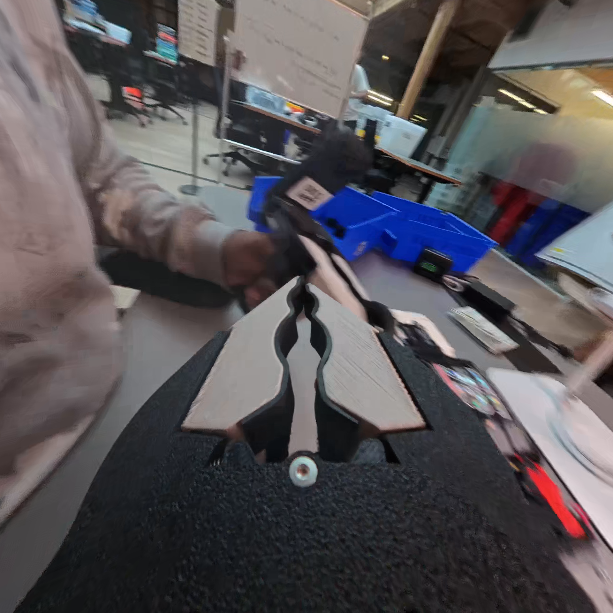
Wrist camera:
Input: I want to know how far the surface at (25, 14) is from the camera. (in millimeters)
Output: Its depth is about 178 millimeters.
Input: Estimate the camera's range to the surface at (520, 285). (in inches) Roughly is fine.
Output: Maybe 126 inches.
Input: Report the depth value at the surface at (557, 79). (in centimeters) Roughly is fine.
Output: Roughly 380 centimeters from the viewpoint.
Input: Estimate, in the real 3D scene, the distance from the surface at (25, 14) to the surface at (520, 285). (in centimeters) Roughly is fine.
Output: Roughly 417 centimeters in a straight line.
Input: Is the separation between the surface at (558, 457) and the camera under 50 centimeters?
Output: yes
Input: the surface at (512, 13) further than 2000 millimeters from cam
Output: yes
